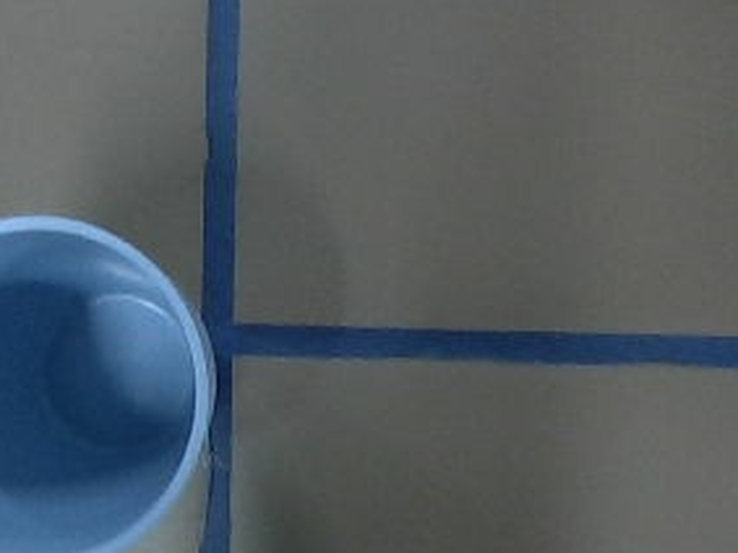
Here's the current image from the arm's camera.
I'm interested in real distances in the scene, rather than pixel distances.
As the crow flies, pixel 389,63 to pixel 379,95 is 0.9 centimeters.
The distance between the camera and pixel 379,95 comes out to 33.2 centimeters.
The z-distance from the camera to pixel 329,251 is 33.0 centimeters.
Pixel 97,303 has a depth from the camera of 33.0 centimeters.
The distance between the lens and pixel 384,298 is 33.1 centimeters.
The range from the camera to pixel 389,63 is 33.3 centimeters.
